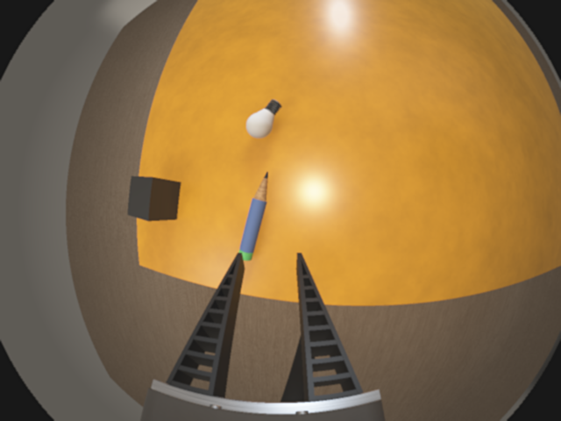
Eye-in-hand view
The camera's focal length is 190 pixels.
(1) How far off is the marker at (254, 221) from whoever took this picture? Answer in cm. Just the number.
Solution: 21.7
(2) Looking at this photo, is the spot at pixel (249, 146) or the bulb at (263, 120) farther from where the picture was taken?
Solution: spot at pixel (249, 146)
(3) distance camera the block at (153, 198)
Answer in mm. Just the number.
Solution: 215
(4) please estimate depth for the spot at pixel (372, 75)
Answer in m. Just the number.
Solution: 0.197
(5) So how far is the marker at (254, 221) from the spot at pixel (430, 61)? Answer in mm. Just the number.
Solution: 368
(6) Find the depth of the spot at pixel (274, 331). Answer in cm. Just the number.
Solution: 102.6
